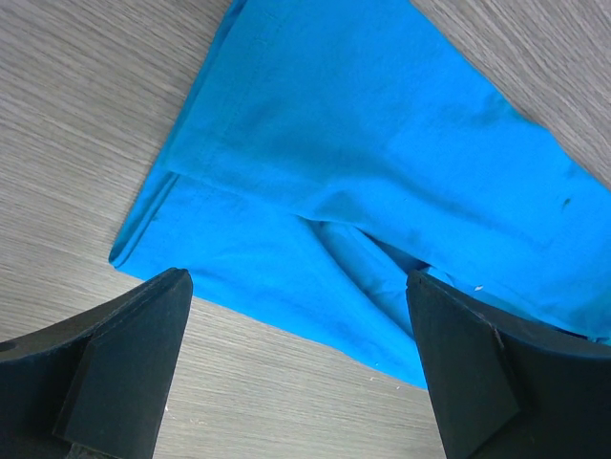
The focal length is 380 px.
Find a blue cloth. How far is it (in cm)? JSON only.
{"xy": [340, 157], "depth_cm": 20.1}
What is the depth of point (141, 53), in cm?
16.4
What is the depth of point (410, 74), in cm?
19.3
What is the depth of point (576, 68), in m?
0.217
